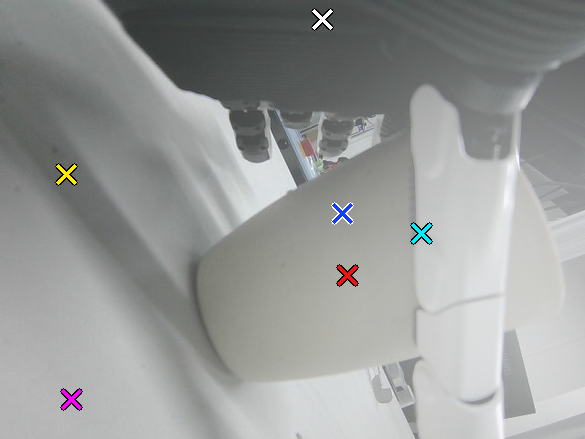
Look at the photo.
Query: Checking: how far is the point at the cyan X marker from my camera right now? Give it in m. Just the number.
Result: 0.091
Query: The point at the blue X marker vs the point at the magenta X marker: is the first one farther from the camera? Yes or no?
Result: Yes
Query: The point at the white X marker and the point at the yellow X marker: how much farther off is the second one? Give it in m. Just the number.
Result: 0.032
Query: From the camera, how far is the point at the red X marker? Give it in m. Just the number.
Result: 0.114
